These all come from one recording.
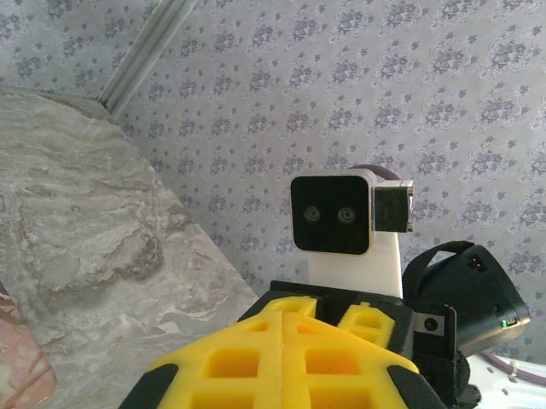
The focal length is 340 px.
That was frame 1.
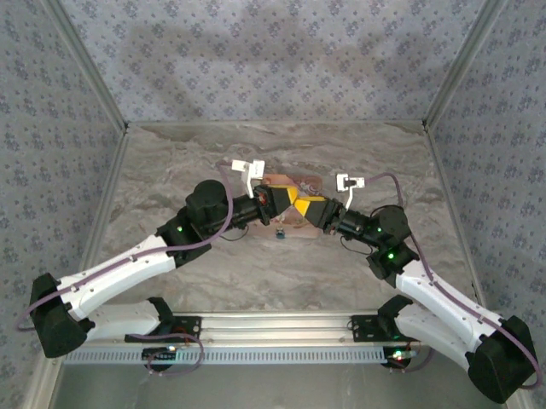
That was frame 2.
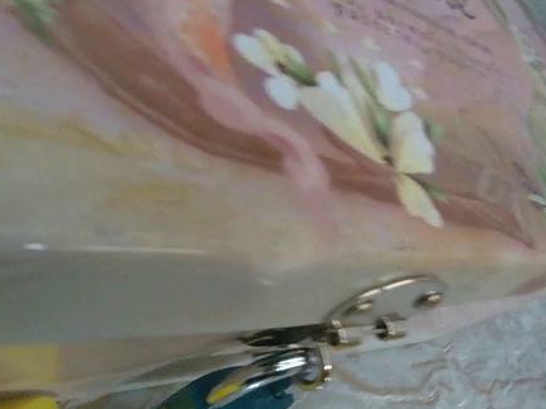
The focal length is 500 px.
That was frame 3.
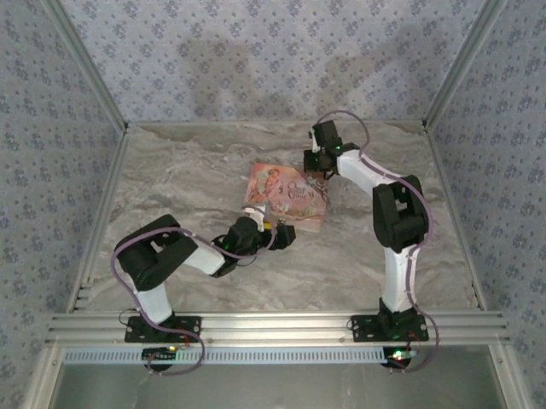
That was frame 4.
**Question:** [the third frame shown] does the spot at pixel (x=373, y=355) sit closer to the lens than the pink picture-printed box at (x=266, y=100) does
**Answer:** no

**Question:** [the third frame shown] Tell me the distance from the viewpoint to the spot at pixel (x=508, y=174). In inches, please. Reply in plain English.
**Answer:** The depth of the spot at pixel (x=508, y=174) is 4.0 inches.

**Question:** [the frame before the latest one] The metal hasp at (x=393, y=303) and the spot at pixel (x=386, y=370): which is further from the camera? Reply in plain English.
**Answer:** As for the metal hasp at (x=393, y=303) and the spot at pixel (x=386, y=370), the farther away is the spot at pixel (x=386, y=370).

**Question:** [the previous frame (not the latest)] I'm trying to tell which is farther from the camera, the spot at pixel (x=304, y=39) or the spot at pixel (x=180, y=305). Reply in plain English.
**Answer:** For the spot at pixel (x=304, y=39) versus the spot at pixel (x=180, y=305), the deeper object is the spot at pixel (x=304, y=39).

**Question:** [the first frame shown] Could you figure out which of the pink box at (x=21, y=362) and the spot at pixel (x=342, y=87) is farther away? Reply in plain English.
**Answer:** Of the pink box at (x=21, y=362) and the spot at pixel (x=342, y=87), the one farther from the camera is the spot at pixel (x=342, y=87).

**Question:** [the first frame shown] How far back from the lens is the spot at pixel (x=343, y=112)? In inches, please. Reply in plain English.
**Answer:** The spot at pixel (x=343, y=112) sits 25.2 inches from the camera.

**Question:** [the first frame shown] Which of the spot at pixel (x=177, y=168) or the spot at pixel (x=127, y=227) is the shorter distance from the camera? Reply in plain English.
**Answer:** Depth-wise, of the spot at pixel (x=177, y=168) and the spot at pixel (x=127, y=227), the nearer is the spot at pixel (x=127, y=227).

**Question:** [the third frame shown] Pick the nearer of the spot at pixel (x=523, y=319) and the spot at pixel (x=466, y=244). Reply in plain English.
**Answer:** From the camera's viewpoint, the closer of the spot at pixel (x=523, y=319) and the spot at pixel (x=466, y=244) is the spot at pixel (x=466, y=244).

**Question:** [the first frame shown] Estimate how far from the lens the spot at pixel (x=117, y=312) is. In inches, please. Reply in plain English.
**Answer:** The scene depth at the spot at pixel (x=117, y=312) is 17.7 inches.

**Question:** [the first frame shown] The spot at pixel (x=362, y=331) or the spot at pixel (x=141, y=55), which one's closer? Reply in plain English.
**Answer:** Looking at the spot at pixel (x=141, y=55) and the spot at pixel (x=362, y=331), the camera sits closer to the spot at pixel (x=362, y=331).

